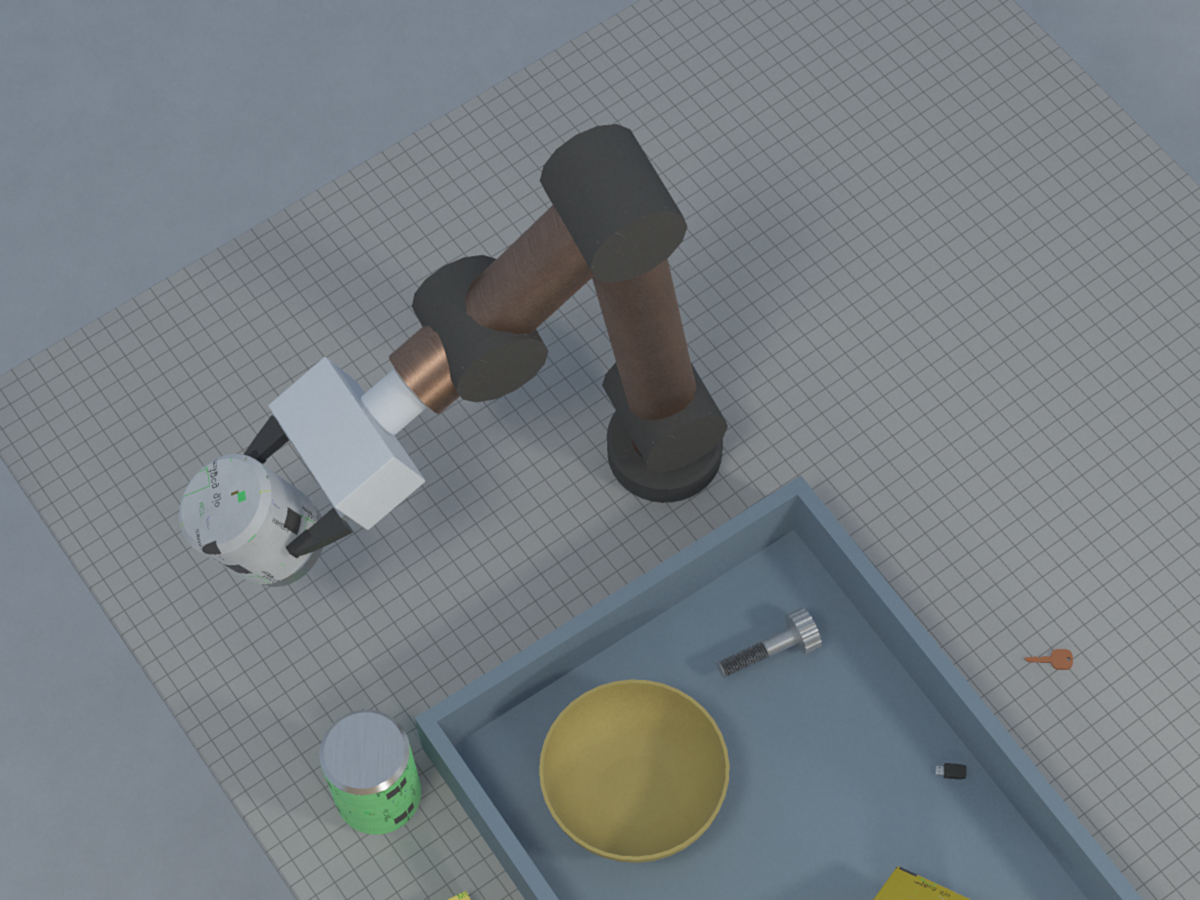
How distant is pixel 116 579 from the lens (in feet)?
7.07

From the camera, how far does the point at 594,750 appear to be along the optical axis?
80.86 inches

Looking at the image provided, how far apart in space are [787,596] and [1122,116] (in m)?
0.62

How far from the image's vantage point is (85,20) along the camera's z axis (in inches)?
129.17

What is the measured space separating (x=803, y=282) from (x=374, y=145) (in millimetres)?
1049

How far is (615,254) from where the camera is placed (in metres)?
1.77

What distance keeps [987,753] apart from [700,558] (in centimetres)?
29.4

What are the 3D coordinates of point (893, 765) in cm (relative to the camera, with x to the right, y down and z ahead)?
(25.1, 27.0, 205.1)

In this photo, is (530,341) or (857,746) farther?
(857,746)

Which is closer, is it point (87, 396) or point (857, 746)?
point (857, 746)

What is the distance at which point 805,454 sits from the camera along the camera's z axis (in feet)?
7.20

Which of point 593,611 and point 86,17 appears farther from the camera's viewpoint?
point 86,17

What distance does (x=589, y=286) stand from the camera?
2.28m

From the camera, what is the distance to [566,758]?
2.04 m

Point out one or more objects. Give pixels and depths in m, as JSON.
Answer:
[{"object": "bowl", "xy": [634, 770], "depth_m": 2.051}, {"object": "bolt", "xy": [783, 640], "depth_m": 2.079}]

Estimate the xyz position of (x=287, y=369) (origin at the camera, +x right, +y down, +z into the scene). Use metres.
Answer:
(-0.294, -0.076, 2.250)

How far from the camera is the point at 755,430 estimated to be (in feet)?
7.24

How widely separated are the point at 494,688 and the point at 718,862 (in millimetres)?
239
